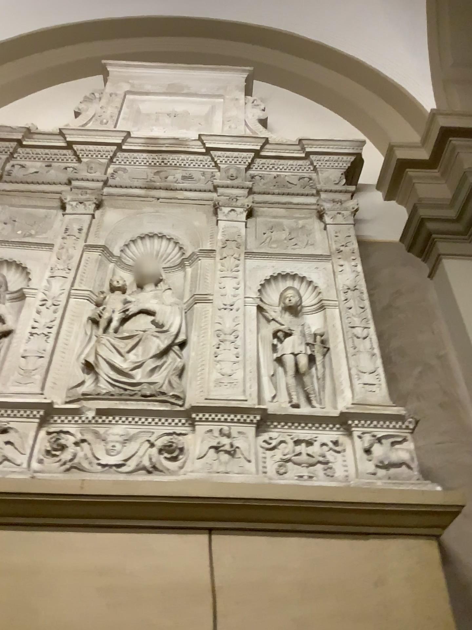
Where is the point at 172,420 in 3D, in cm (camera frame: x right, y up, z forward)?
(-24, -40, 194)

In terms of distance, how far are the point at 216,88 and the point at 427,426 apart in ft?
8.35

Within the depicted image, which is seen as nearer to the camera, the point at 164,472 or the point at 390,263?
the point at 164,472

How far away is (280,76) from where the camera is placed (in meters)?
3.96

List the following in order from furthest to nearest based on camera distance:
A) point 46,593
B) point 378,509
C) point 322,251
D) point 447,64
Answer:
1. point 447,64
2. point 322,251
3. point 378,509
4. point 46,593

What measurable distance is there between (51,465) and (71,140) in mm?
1972

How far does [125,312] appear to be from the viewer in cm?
232

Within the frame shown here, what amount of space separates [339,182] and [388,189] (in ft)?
1.05

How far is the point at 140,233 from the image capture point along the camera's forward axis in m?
2.71

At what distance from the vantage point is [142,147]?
10.0ft

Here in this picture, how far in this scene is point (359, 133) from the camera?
3.54 metres

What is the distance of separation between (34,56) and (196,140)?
64.0 inches

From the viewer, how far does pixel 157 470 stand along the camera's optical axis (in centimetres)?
180

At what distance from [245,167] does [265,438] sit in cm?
171

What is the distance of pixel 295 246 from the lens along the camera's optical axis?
2672 mm

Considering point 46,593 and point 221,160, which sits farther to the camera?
point 221,160

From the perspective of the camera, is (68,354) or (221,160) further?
(221,160)

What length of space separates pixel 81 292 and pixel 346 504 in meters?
1.46

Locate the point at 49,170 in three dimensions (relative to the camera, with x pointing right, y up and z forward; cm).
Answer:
(-106, 81, 295)

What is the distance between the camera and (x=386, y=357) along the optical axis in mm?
2441

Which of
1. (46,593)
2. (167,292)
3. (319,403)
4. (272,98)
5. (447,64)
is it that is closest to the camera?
(46,593)

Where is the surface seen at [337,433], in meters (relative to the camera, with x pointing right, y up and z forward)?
(0.37, -0.44, 1.93)

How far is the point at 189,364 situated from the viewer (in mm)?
2141
